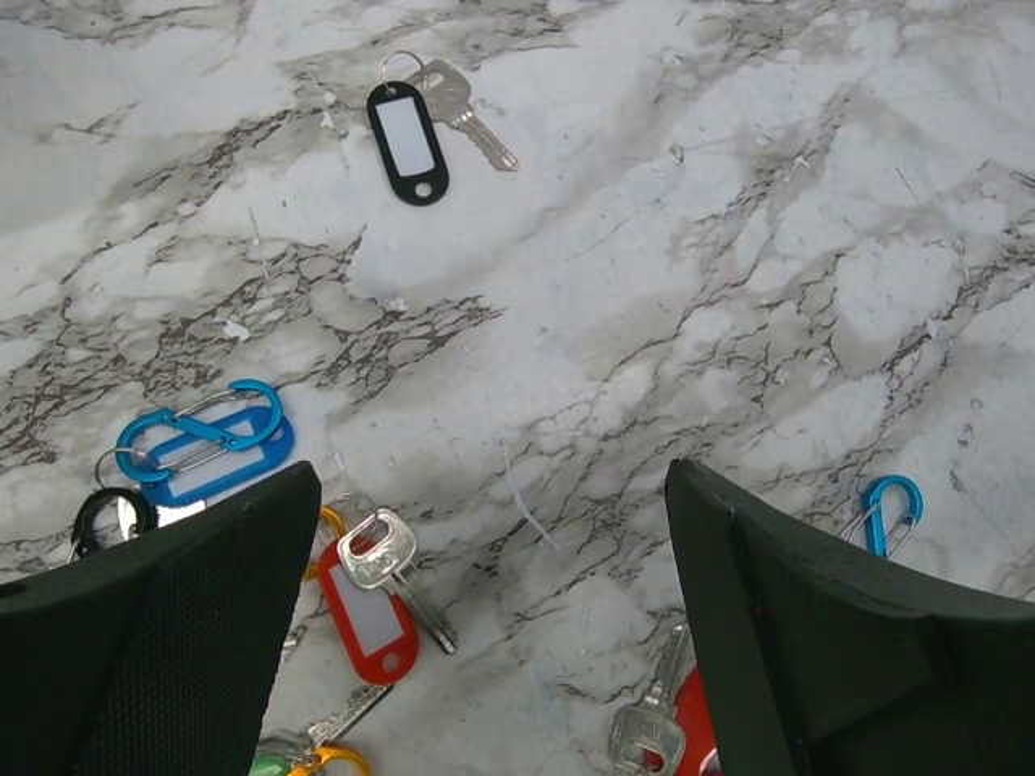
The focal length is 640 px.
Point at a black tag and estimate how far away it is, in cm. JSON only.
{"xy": [405, 133], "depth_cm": 23.6}
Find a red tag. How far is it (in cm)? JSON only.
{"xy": [372, 618], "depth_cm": 20.3}
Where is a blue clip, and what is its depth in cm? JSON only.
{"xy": [870, 500], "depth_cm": 24.4}
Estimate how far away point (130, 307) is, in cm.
21.0
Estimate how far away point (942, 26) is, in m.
0.30
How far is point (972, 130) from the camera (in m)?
0.29
